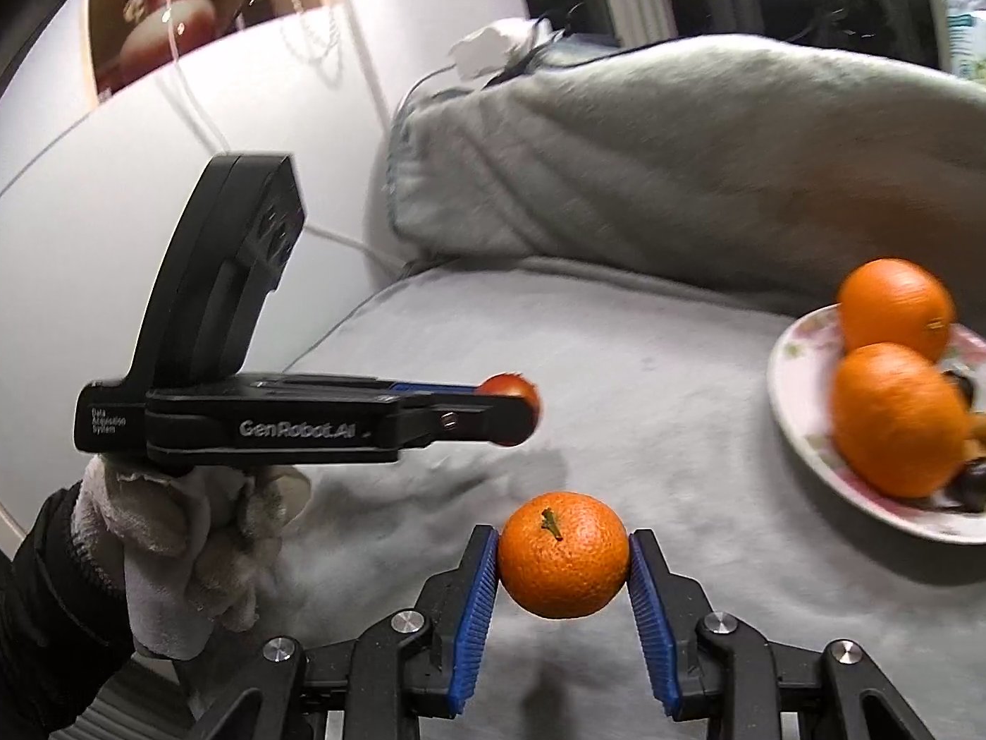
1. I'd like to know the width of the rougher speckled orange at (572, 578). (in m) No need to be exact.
0.03
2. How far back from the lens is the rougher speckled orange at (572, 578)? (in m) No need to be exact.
0.10
